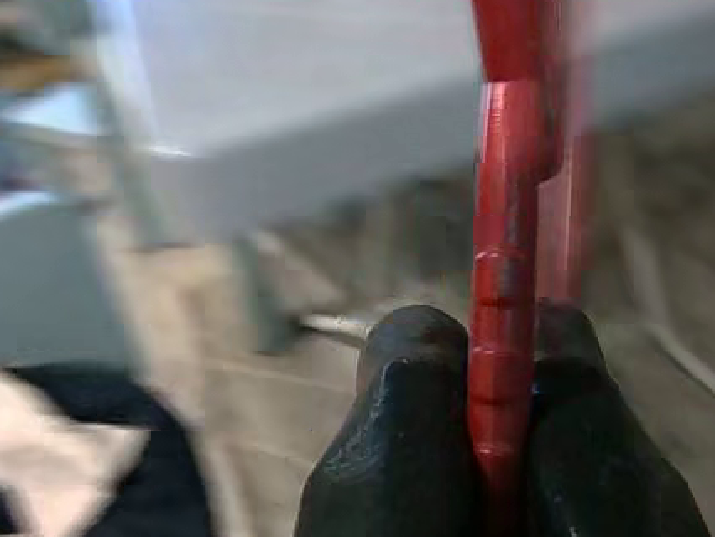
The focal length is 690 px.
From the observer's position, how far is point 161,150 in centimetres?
27.3

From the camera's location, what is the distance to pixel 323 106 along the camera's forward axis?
0.285m

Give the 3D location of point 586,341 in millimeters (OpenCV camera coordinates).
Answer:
(27, 9, 78)

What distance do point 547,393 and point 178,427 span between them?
34.0 cm

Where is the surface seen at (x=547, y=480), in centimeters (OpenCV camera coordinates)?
(1.7, 1.9, 5.9)

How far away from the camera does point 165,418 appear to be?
0.375 meters

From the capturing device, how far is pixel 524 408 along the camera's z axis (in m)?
0.064

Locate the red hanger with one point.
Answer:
(507, 146)

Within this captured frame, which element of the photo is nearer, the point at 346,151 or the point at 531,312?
the point at 531,312

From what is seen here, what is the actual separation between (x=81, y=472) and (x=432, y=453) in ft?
1.034

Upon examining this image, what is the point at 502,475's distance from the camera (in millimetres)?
63

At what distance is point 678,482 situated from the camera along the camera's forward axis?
5.9 cm

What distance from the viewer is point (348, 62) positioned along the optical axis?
0.303m

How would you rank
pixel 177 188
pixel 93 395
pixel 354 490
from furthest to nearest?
pixel 93 395 → pixel 177 188 → pixel 354 490

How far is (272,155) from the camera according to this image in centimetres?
28.7

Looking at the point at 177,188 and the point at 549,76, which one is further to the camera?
the point at 177,188

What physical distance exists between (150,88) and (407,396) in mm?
278
